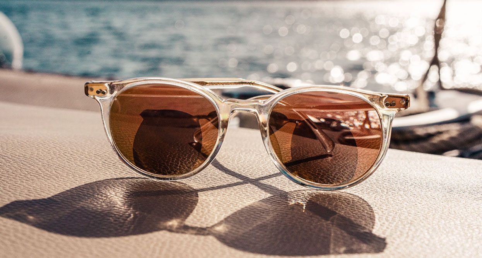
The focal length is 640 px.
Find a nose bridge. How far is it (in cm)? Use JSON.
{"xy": [244, 105], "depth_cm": 28.5}
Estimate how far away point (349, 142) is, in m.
0.278
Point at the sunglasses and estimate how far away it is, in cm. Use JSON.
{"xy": [282, 116], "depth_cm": 28.3}
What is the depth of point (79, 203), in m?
0.235
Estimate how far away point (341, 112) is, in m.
0.279
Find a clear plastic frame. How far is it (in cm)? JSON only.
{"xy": [250, 106], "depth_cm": 28.5}
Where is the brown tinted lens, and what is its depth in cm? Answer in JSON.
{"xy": [320, 132], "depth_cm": 27.9}
